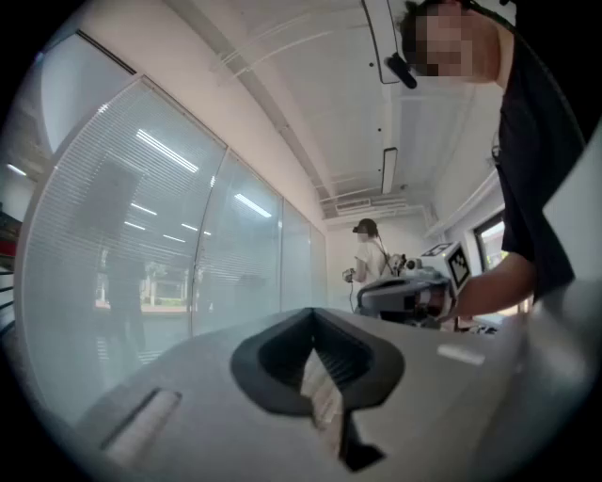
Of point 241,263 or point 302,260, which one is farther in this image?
point 302,260

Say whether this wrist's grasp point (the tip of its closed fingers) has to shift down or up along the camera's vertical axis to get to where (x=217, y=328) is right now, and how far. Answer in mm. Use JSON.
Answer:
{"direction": "down", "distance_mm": 627}

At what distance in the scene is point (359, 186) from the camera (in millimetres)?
3444

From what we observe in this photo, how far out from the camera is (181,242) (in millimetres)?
771

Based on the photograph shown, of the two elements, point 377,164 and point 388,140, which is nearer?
point 388,140

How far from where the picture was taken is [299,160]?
2877mm

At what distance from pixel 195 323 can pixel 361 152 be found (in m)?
3.44

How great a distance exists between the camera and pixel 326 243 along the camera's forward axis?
4.13 meters

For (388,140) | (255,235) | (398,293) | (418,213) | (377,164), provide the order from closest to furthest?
(398,293) < (255,235) < (388,140) < (377,164) < (418,213)

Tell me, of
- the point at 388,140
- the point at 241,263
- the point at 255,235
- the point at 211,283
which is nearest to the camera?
the point at 211,283

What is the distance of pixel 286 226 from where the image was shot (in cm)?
211.5

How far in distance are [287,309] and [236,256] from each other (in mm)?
1048

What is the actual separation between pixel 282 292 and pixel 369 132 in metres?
2.95

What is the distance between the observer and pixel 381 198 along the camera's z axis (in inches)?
135.62

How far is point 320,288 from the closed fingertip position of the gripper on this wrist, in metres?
3.13

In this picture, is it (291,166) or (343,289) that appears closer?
(291,166)

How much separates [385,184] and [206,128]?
111.38 inches

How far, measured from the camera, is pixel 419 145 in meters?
2.01

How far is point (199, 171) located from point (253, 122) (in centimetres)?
126.2

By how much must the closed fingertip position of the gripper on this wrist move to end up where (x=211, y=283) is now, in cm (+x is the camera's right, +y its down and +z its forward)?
(-70.3, 28.2, 81.5)

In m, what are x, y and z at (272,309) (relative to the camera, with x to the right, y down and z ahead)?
(-0.368, 0.812, 1.521)

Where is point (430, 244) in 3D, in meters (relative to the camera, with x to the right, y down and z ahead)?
(3.236, 0.133, 2.936)

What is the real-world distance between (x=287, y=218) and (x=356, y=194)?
247.2 centimetres

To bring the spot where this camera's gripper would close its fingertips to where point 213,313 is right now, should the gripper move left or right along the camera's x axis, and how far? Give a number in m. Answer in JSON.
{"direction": "left", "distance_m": 0.687}

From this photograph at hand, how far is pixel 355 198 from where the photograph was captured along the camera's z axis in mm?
3842

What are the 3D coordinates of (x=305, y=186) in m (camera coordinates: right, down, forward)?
(0.025, -1.182, 3.091)

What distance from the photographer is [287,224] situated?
7.020 feet
